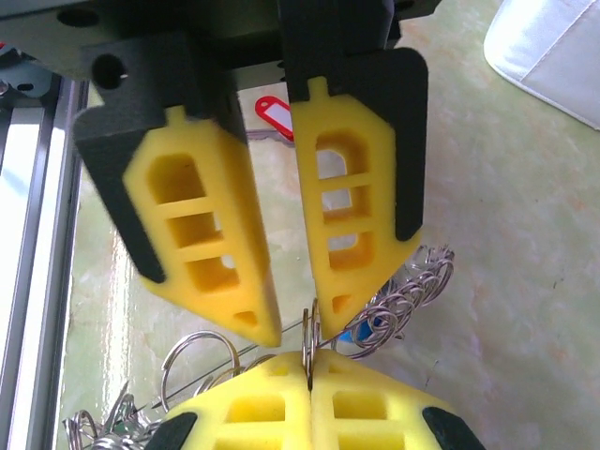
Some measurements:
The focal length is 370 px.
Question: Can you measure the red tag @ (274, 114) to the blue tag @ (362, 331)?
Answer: 17.3cm

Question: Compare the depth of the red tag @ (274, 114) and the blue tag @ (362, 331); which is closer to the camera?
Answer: the blue tag

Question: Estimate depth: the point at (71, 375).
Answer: 21.0cm

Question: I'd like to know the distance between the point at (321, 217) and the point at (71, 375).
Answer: 21.2cm

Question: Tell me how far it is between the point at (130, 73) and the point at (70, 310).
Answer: 20.9cm

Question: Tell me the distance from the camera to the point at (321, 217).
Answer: 7.7cm

